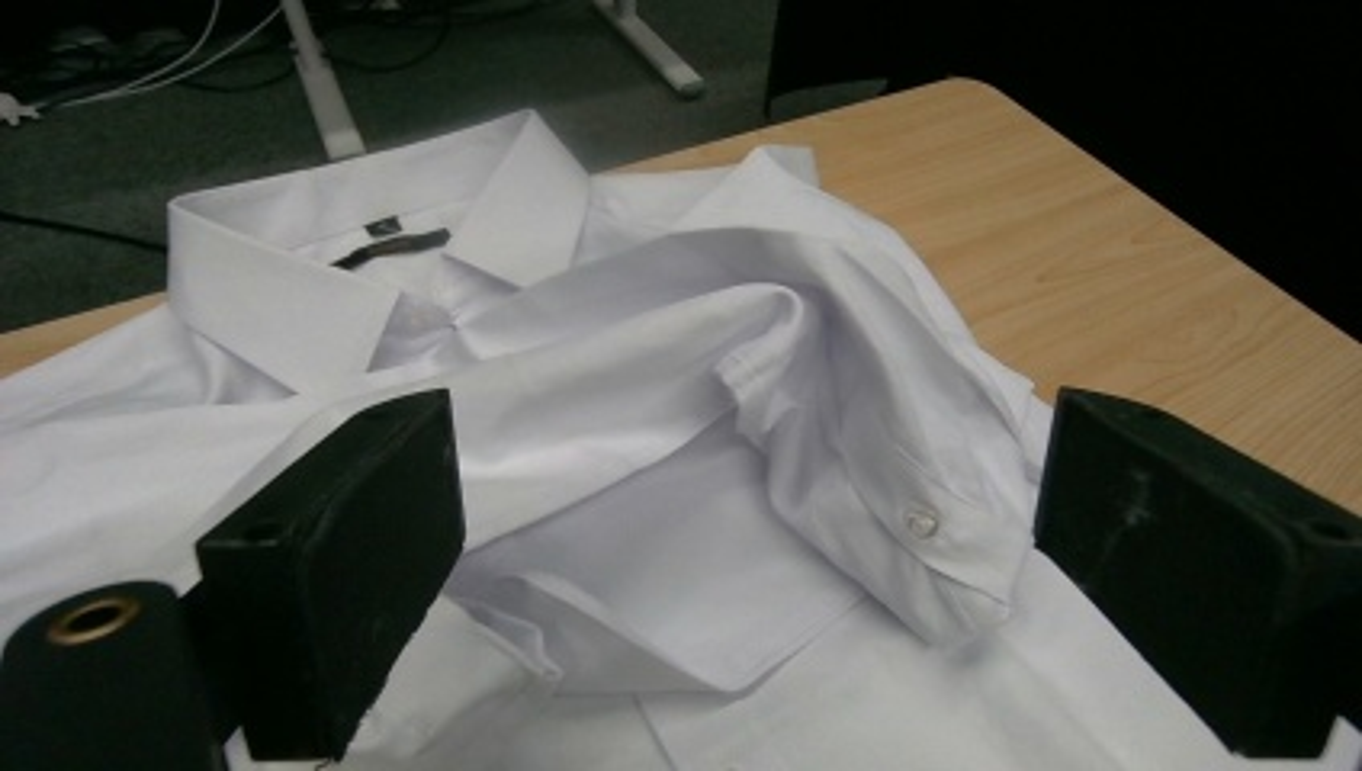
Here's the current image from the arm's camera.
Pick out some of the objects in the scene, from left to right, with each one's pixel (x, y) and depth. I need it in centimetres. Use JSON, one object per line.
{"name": "white metal table leg", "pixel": [335, 123], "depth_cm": 136.5}
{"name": "white dress shirt", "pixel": [746, 486], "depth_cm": 25.6}

